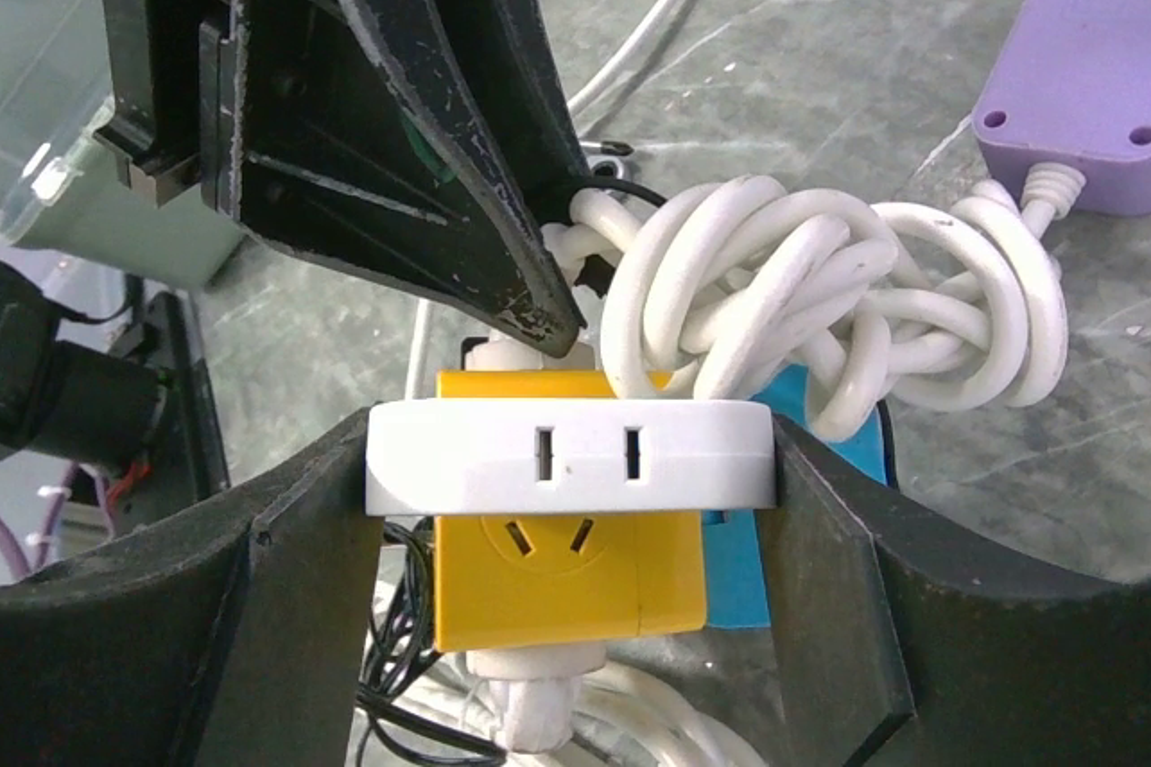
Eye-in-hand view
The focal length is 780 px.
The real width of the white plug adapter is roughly 1.6 cm.
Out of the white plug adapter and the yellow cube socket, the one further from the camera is the yellow cube socket.
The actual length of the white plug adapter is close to 6.0 cm.
